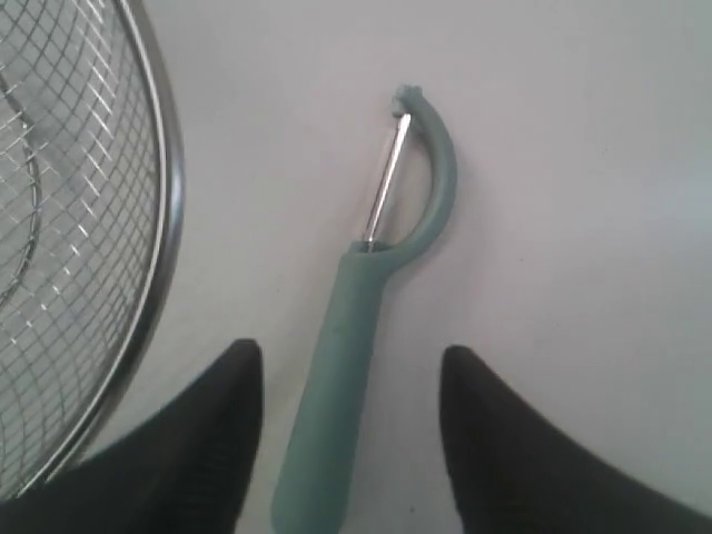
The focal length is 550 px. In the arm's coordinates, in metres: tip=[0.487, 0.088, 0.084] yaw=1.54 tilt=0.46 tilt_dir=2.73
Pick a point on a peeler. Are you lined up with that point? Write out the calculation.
Peeler: at (346, 356)
Where the gripper would land: (314, 352)
Error right in the image ≈ 0.009 m
Error up in the image ≈ -0.001 m
Image right, in the arm's axes = (cos(yaw), sin(yaw)) = (cos(1.54), sin(1.54)) = (0.031, 1.000)
Image up, in the arm's axes = (-sin(yaw), cos(yaw)) = (-1.000, 0.031)
Move = error right · image right + error up · image up = 0.009 · (0.031, 1.000) + (-0.001) · (-1.000, 0.031) = (0.001, 0.009) m
Goal = tip + move = (0.487, 0.088) + (0.001, 0.009) = (0.488, 0.097) m
Distance to move = √(0.001² + 0.009²) = 0.009 m
Lined up (within 0.02 m)? 0.009 < 0.02, so yes
